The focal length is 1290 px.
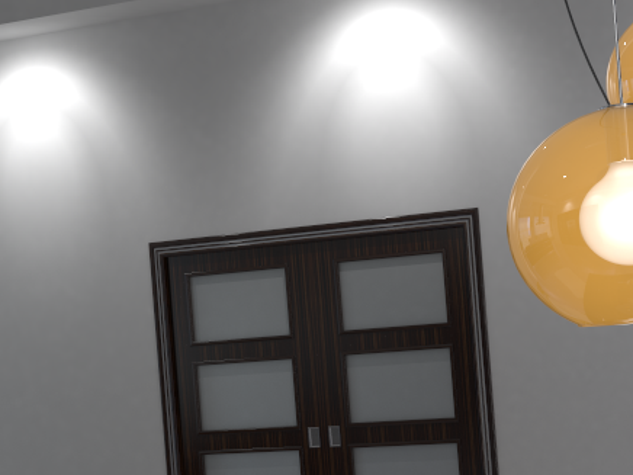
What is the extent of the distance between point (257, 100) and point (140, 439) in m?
1.83

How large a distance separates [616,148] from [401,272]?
4.47 meters

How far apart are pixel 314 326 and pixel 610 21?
201 cm

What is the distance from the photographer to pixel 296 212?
634 centimetres

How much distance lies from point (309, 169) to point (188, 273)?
2.80 feet

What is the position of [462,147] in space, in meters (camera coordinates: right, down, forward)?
(0.68, -0.42, 5.99)

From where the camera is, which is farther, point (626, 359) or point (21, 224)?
point (21, 224)

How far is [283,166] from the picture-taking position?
6.38 metres

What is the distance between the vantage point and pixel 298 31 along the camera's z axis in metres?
6.37

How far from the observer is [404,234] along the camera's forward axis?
6127 mm

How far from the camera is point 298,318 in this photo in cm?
635

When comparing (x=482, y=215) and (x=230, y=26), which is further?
(x=230, y=26)

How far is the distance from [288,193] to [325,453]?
128 centimetres

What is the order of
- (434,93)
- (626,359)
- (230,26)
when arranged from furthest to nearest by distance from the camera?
(230,26)
(434,93)
(626,359)

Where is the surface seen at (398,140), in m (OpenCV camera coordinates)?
(0.39, -0.46, 6.13)

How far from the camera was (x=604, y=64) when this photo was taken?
225 inches

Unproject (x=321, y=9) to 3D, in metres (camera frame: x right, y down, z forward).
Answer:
(0.03, -1.09, 6.32)

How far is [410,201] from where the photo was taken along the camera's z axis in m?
6.09

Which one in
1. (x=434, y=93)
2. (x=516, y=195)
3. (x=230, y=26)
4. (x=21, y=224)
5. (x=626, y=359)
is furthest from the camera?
(x=21, y=224)

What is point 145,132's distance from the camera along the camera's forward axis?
22.0 ft

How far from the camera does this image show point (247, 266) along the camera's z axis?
21.2 feet

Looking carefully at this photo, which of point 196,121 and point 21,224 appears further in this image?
point 21,224

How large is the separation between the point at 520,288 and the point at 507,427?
0.65 meters
